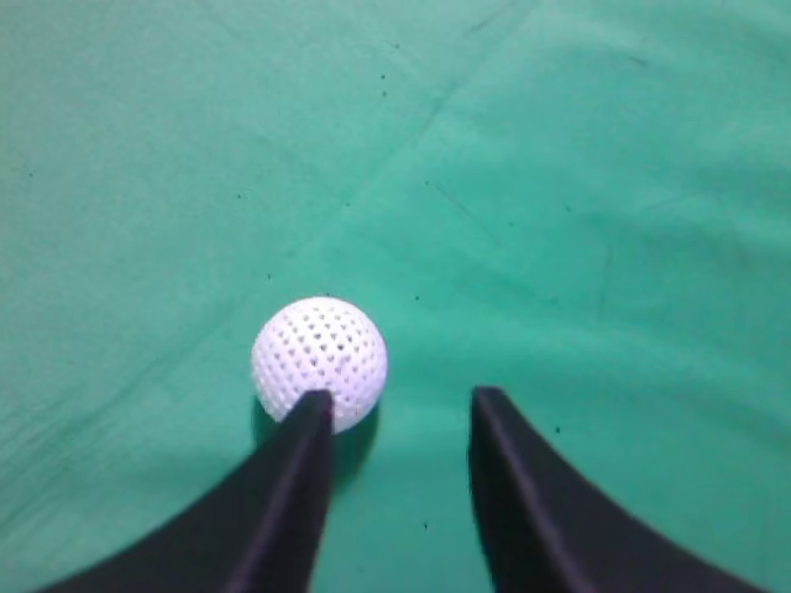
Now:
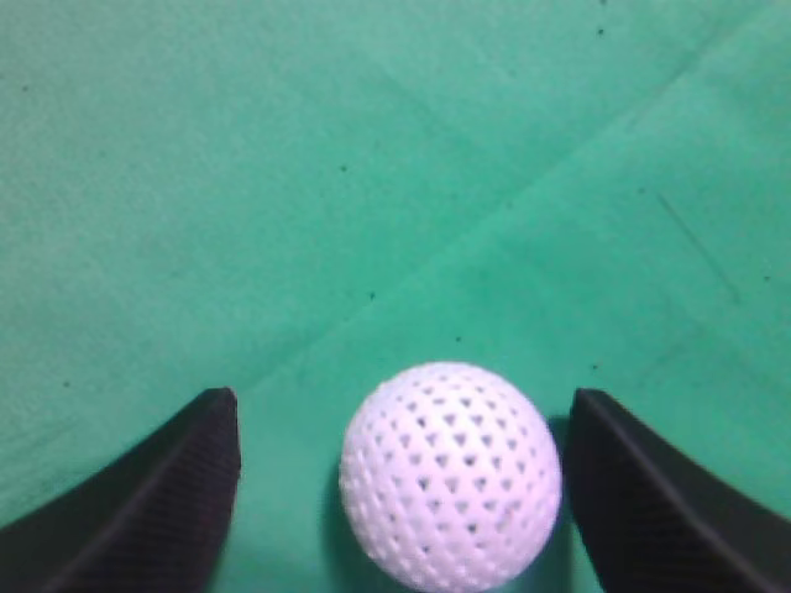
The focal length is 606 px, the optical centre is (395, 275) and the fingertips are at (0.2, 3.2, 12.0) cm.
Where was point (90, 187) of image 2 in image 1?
[77, 230]
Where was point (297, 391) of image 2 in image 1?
[227, 342]
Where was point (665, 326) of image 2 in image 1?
[456, 265]
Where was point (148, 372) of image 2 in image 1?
[126, 345]
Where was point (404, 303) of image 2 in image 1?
[290, 276]
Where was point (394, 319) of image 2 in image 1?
[285, 288]
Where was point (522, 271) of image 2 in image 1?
[361, 244]
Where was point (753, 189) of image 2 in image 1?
[494, 174]
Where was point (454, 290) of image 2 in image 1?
[320, 263]
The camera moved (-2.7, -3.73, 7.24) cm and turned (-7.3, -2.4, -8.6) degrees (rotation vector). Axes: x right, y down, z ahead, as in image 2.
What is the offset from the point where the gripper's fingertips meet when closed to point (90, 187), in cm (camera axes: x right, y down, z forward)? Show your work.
Same point in image 1: (77, 230)
Lens distortion: small
With the camera's turn undone = (77, 230) rotated by (7.3, 2.4, 8.6) degrees = (118, 108)
Parallax in y = 108 - 187 = -79 px
Pixels from centre = 108 - 275 = -167 px
Depth = (focal length × move down - pixels from centre × move ahead) / parallax = (606 × (-3.73) - (-167) × 7.24) / (-79) = (-2260.38 - (-1209.08)) / (-79) = -1051.3 / (-79) = 13.3 cm
Right of the camera = (x - centre x) × depth / focal length = (90 - 395) × 13.3 / 606 = -6.7 cm
Down from the camera = (y - centre y) × depth / focal length = (187 - 275) × 13.3 / 606 = -1.9 cm
From the fingertips = (right, down, depth) - fingertips = (-6.7, -1.9, 13.3) - (0.2, 3.2, 12.0) = (-6.9, -5.1, 1.3) cm
Between the fingers? no
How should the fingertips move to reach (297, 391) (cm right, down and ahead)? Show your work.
Same point in image 1: (227, 342)
Lens distortion: small
With the camera's turn undone = (227, 342) rotated by (7.3, 2.4, 8.6) degrees = (252, 241)
Parallax in y = 241 - 391 = -150 px
Pixels from centre = 241 - 275 = -34 px
Depth = (focal length × move down - pixels from centre × move ahead) / parallax = (606 × (-3.73) - (-34) × 7.24) / (-150) = (-2260.38 - (-246.16)) / (-150) = -2014.22 / (-150) = 13.4 cm
Right of the camera = (x - centre x) × depth / focal length = (297 - 395) × 13.4 / 606 = -2.2 cm
Down from the camera = (y - centre y) × depth / focal length = (391 - 275) × 13.4 / 606 = 2.6 cm
From the fingertips = (right, down, depth) - fingertips = (-2.2, 2.6, 13.4) - (0.2, 3.2, 12.0) = (-2.4, -0.6, 1.4) cm
Between the fingers? maybe
